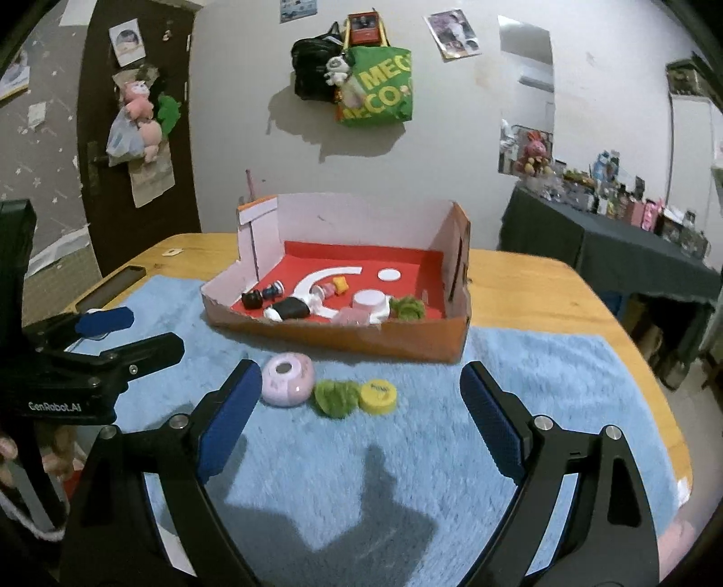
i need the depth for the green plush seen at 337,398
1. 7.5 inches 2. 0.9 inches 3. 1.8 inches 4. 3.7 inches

1. 7.5 inches

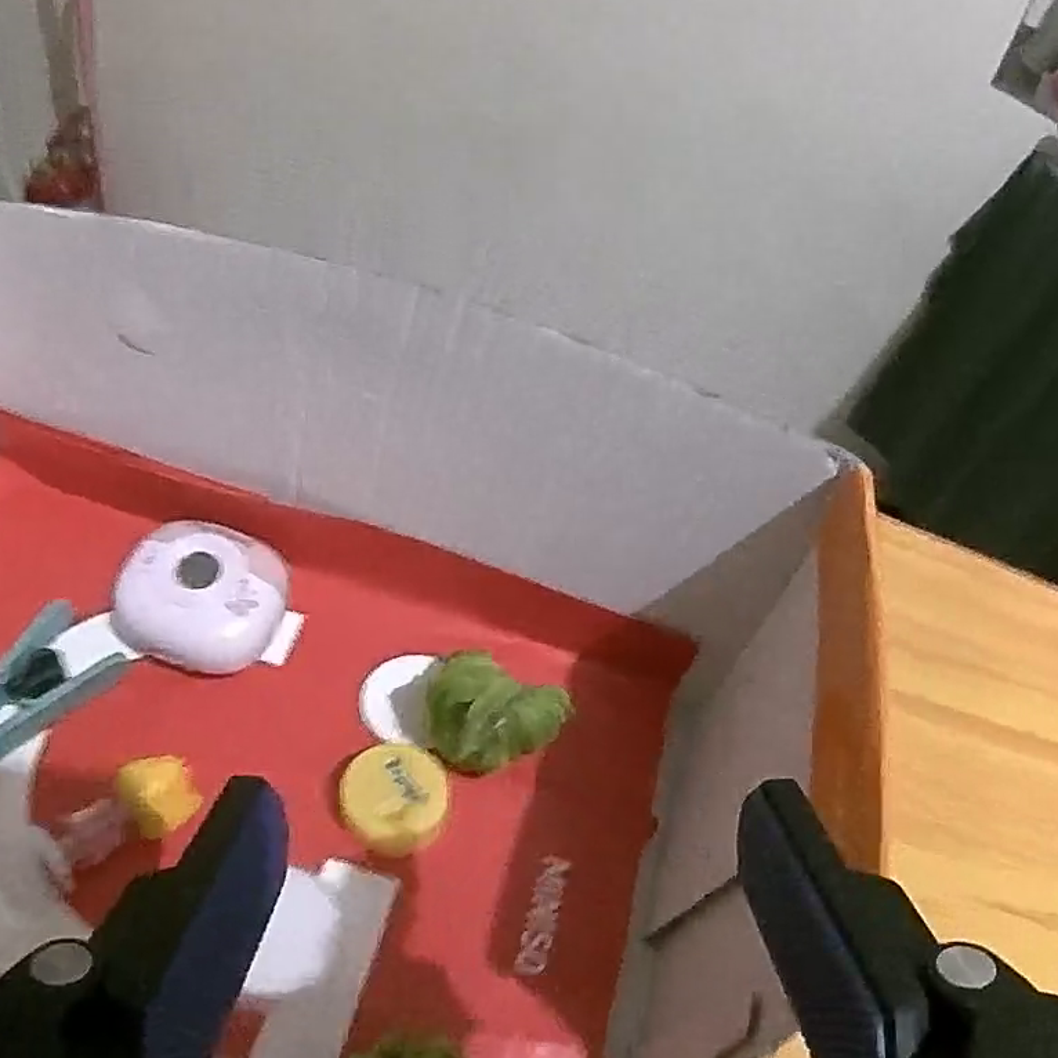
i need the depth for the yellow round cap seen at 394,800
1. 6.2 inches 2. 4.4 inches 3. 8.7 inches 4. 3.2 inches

3. 8.7 inches

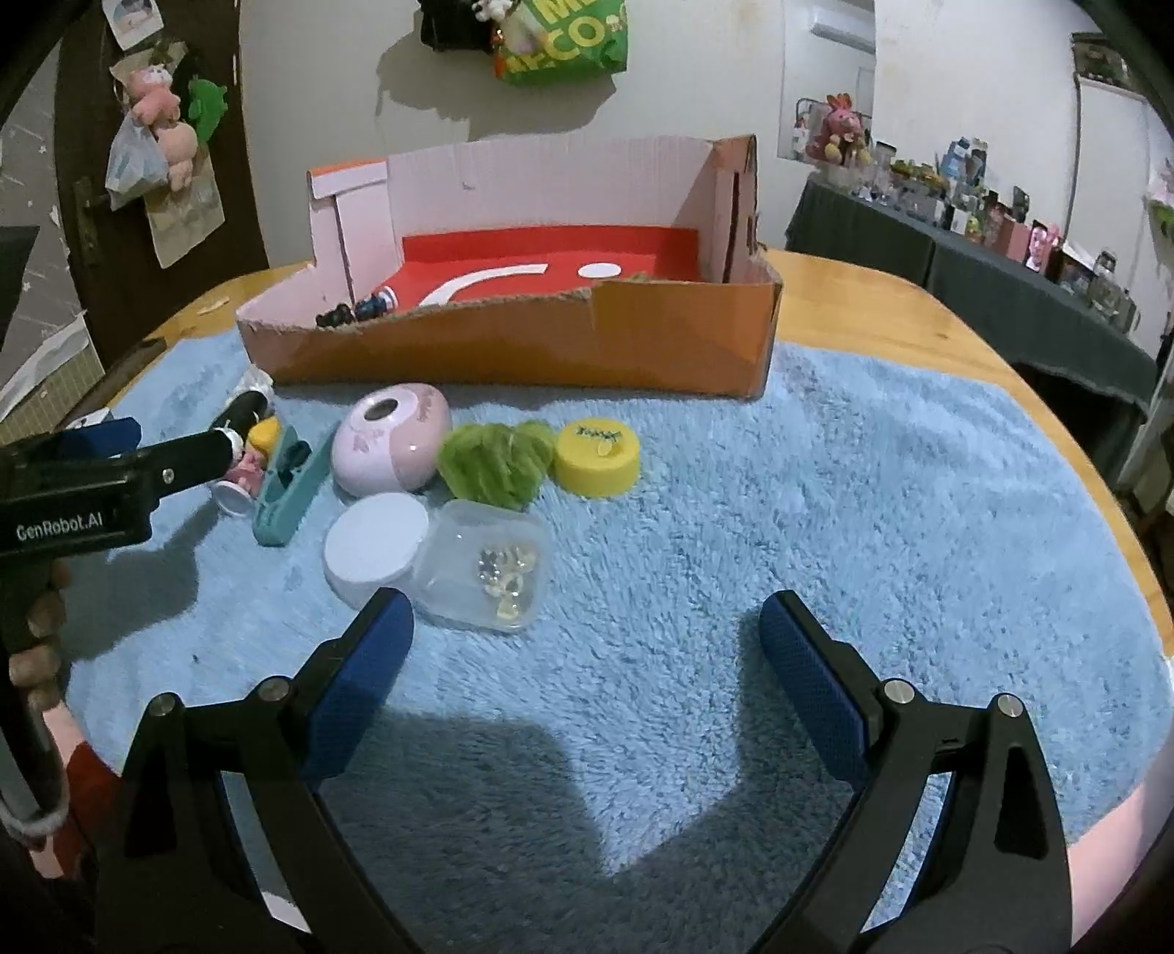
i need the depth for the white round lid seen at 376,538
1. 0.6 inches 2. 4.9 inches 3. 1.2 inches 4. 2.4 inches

2. 4.9 inches

